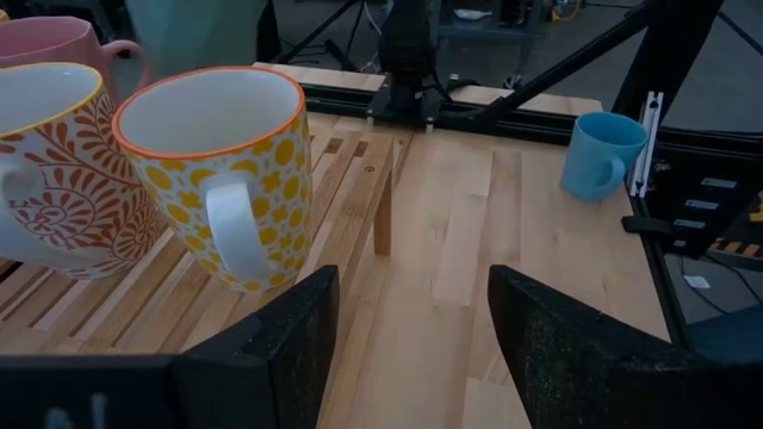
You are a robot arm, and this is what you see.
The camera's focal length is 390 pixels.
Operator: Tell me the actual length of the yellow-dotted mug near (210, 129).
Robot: 11.9 centimeters
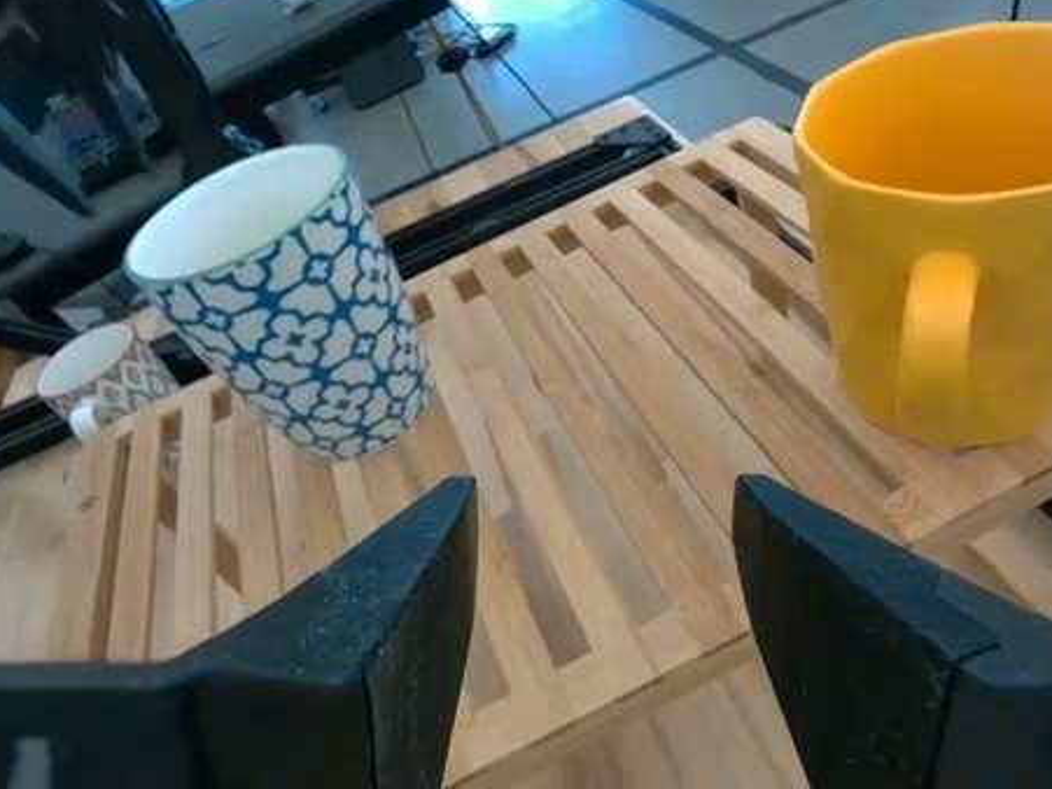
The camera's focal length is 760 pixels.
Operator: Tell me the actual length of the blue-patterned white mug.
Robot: 12.3 centimeters
